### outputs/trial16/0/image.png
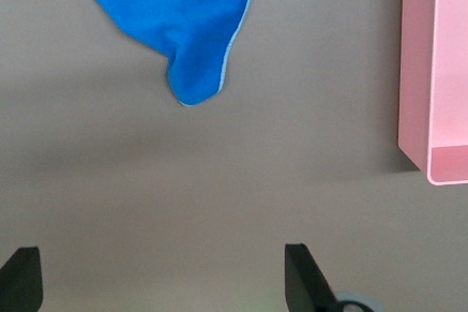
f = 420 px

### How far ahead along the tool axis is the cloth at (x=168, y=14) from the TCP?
approx. 0.424 metres

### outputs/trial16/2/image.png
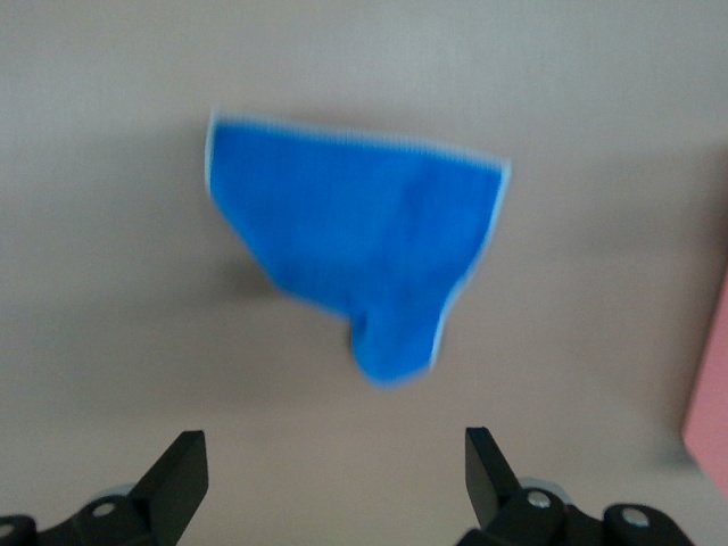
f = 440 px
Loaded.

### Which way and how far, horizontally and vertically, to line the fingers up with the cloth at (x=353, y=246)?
right by 0.002 metres, then up by 0.060 metres

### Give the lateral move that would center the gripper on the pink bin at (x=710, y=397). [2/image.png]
right by 0.323 metres

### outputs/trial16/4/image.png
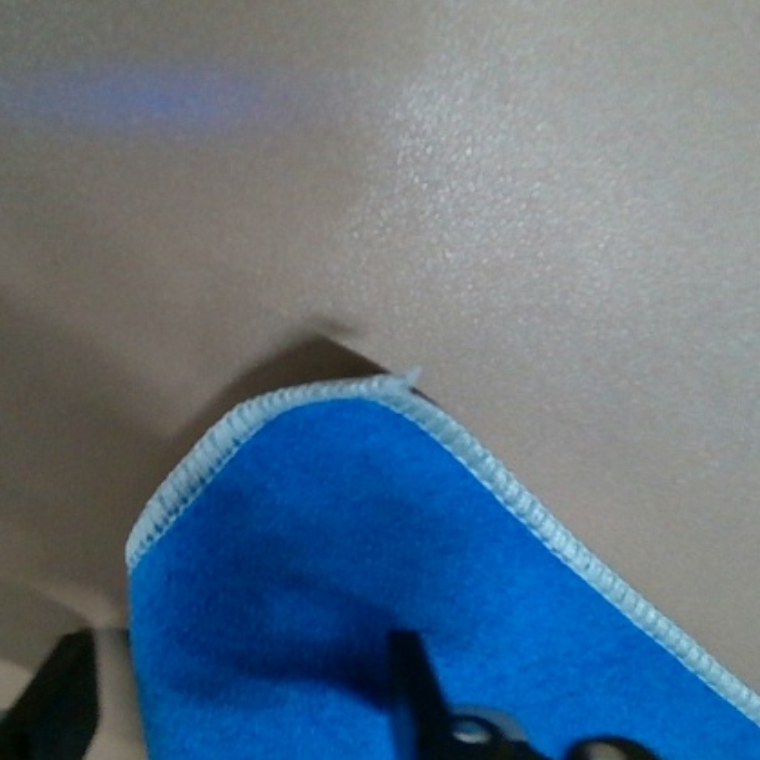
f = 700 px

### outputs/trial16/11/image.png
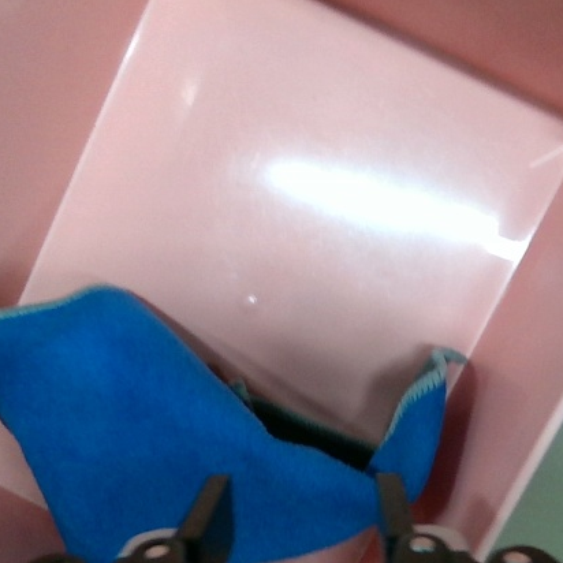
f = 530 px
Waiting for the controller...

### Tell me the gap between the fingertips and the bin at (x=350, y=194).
approx. 0.148 metres

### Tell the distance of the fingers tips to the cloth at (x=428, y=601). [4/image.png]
approx. 0.048 metres

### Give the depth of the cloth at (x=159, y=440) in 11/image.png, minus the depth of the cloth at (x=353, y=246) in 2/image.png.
-0.146 metres

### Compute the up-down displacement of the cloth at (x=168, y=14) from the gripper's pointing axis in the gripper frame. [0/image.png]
up by 0.129 metres

